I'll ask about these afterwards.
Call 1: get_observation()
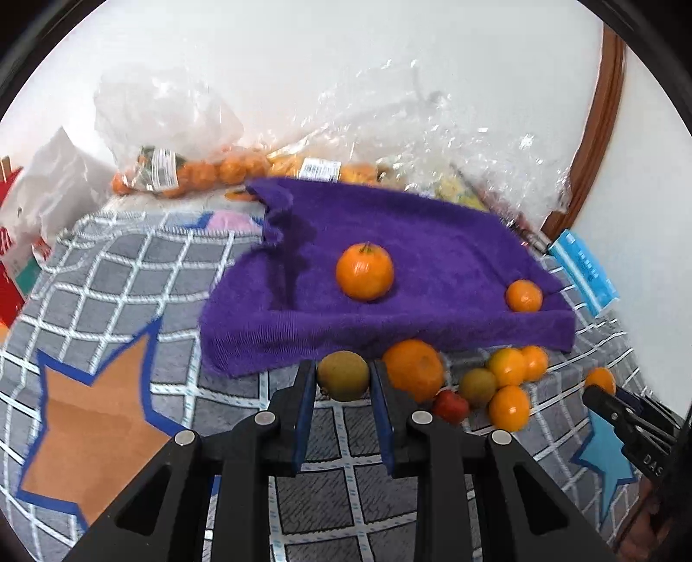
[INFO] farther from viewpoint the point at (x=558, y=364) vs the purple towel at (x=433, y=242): the purple towel at (x=433, y=242)
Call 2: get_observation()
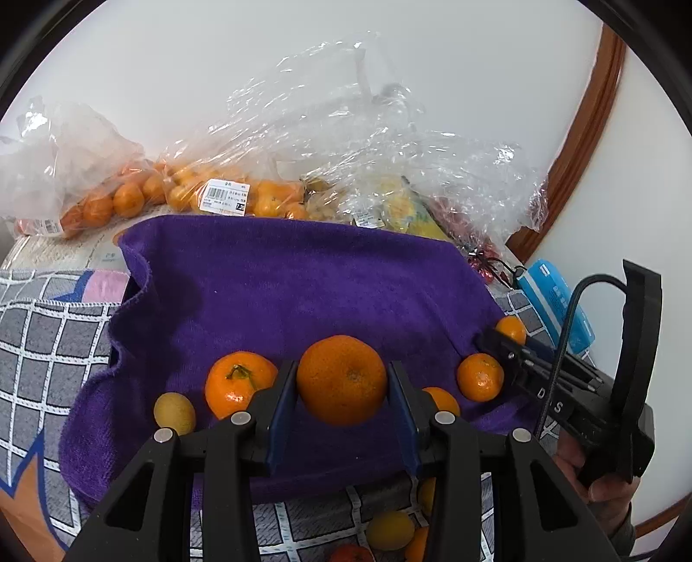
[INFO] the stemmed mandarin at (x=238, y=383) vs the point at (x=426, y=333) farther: the point at (x=426, y=333)
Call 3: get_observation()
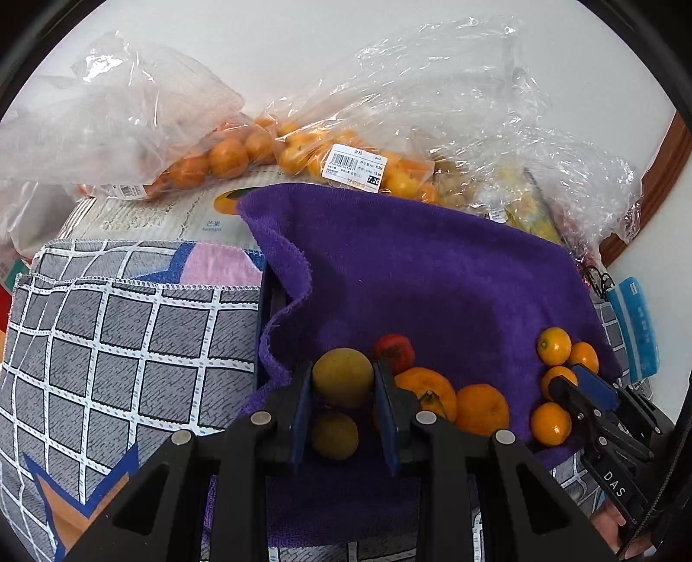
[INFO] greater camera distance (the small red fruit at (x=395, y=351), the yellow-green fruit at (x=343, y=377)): the small red fruit
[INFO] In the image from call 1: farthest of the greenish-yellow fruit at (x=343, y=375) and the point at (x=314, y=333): the point at (x=314, y=333)
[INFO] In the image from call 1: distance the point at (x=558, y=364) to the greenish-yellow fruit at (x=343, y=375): 9.8 inches
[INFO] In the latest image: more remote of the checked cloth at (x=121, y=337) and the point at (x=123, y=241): the point at (x=123, y=241)
